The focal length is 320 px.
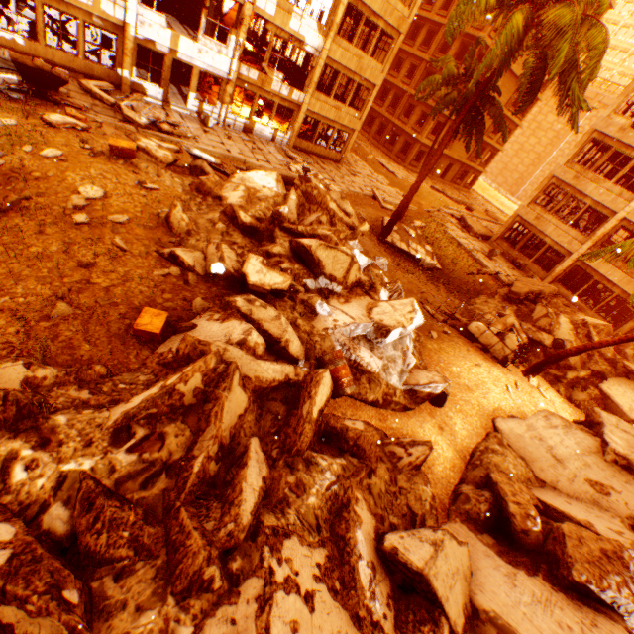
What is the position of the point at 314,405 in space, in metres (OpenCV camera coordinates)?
(-0.04, 1.35, 4.84)

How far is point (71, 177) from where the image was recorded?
8.02 m

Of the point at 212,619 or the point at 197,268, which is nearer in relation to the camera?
the point at 212,619

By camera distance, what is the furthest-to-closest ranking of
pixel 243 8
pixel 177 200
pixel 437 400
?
pixel 243 8 > pixel 437 400 > pixel 177 200

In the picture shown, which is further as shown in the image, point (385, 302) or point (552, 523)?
point (385, 302)

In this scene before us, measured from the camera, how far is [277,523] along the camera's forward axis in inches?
139

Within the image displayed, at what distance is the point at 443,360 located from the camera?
10.4 metres

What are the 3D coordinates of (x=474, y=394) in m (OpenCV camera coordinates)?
(4.74, 2.35, 9.57)

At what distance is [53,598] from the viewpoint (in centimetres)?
198

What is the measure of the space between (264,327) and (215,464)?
8.62ft

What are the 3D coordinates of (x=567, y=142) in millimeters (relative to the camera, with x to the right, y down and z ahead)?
(44385, -31025, 56250)

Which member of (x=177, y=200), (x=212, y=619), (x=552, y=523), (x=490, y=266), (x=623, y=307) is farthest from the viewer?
(x=623, y=307)

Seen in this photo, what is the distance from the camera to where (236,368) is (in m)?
4.36

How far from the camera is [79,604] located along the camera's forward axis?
2.18 metres

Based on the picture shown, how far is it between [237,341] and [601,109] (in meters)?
76.1

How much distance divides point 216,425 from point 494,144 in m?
49.6

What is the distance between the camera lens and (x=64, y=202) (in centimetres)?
731

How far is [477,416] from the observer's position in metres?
8.95

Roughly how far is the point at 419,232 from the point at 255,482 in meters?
18.0

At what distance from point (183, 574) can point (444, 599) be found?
336cm

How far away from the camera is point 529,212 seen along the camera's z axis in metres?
22.5

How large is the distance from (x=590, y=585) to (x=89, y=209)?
38.3 ft

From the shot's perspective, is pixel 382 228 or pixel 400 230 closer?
pixel 382 228
